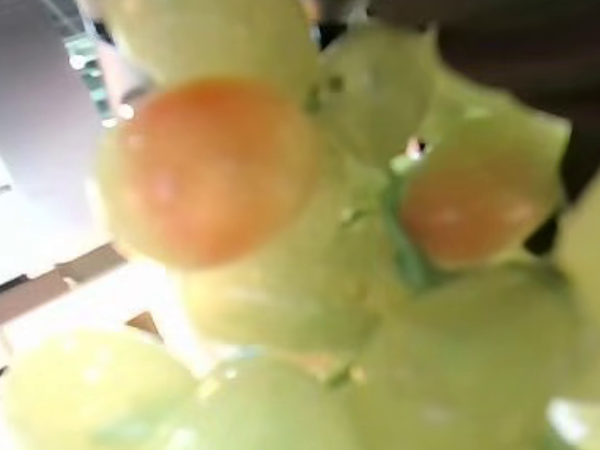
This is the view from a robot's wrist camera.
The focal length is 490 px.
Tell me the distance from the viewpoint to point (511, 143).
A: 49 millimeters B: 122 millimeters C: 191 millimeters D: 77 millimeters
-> D
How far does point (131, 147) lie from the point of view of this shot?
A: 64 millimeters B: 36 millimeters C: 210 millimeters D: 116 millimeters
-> A
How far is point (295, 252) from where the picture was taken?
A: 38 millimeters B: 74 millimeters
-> B
